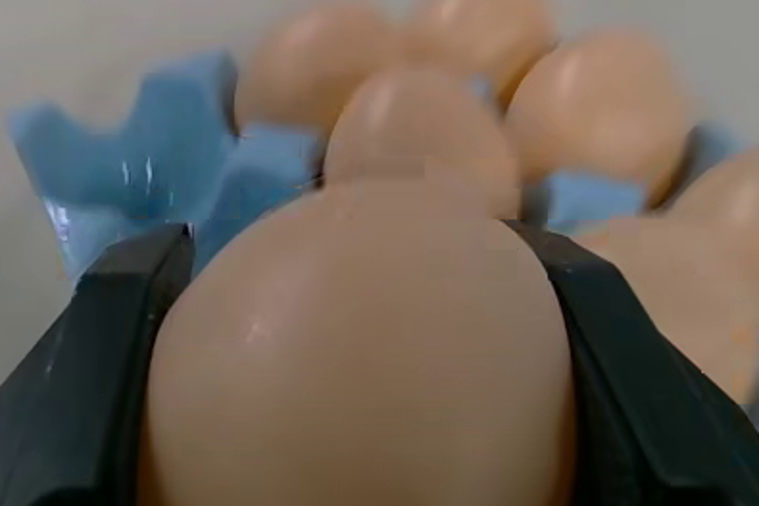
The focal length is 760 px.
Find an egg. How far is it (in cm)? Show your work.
Position in the image: (360, 439)
Opposite edges: (145, 414), (573, 414)
Apparent span = 573 - 145 = 428 px
Physical span ≈ 3.6 cm
Distance = focal length * physical span / apparent span = 760 * 3.6 / 428 = 6.4 cm
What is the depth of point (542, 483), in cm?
6.2
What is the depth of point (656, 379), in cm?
6.3
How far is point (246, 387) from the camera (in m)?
0.06
